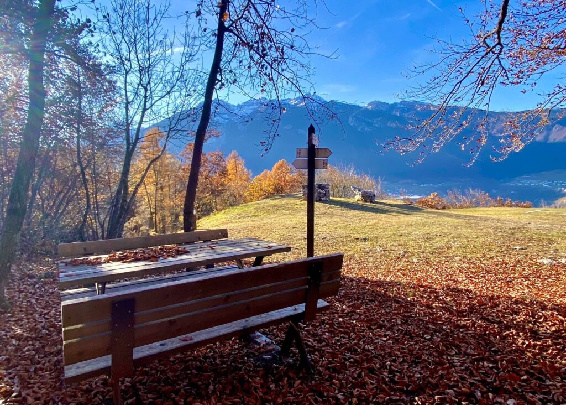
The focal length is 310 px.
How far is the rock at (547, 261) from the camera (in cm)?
614.3
